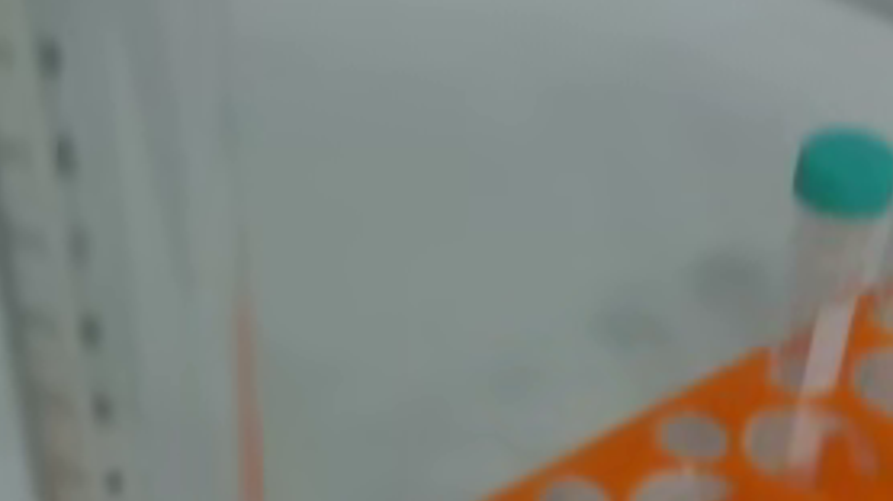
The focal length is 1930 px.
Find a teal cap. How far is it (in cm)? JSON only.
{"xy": [846, 175], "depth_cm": 41.2}
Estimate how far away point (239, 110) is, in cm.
64.7
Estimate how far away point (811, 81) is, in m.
0.668
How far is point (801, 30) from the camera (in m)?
0.696
